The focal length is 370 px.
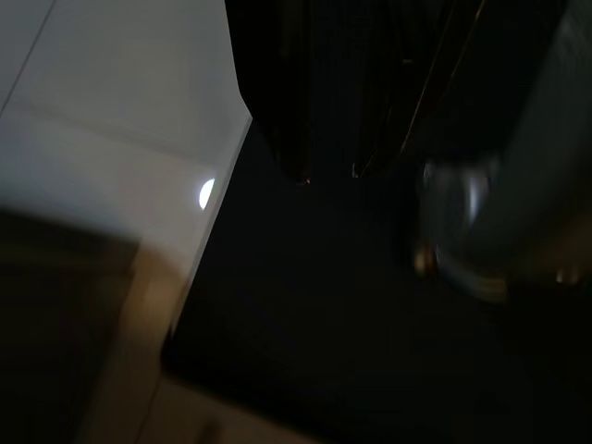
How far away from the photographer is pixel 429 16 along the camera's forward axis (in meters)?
0.064

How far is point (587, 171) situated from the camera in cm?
16.1

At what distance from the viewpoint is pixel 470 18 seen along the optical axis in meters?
0.065
